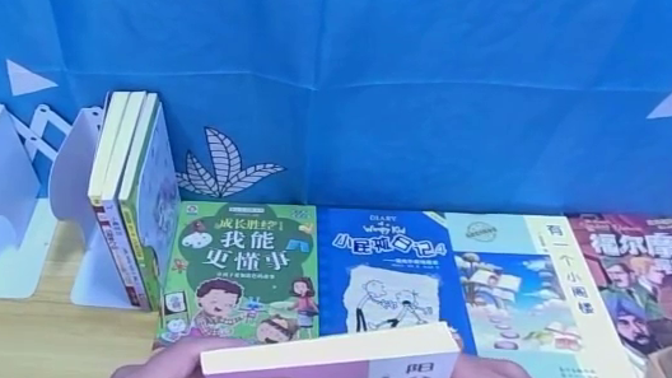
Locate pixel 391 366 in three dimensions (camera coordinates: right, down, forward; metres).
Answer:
(0.027, 0.104, 0.354)

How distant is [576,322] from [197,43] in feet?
1.543

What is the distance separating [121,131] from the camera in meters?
0.519

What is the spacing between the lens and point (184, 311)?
0.624 m

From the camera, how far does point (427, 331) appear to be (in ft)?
1.132

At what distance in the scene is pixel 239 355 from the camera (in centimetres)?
33.4

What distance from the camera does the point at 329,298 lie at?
0.651m

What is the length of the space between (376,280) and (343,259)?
1.62 inches

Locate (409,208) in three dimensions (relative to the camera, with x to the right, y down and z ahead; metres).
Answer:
(0.081, 0.023, 0.735)

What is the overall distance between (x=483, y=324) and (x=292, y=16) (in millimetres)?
381

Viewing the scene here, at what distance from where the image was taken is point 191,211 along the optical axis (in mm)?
713

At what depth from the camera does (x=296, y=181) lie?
0.698 m

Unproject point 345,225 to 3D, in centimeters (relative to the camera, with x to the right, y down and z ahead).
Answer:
(0.8, 4.5, 71.4)

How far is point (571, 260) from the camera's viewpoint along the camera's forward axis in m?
0.710

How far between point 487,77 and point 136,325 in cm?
44.3

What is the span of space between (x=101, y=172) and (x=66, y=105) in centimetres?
15.3

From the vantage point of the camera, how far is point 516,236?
72.5 centimetres
